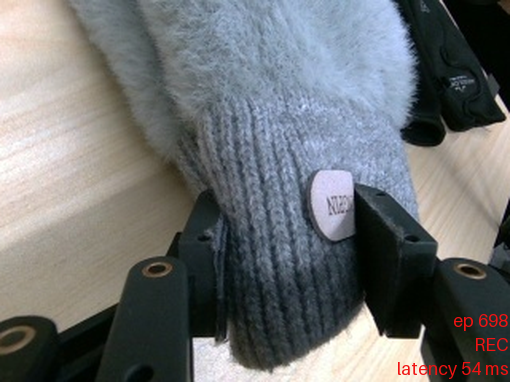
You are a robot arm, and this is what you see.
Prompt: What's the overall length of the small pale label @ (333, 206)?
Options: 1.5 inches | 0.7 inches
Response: 0.7 inches

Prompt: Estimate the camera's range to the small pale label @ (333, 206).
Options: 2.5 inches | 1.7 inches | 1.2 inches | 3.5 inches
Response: 3.5 inches

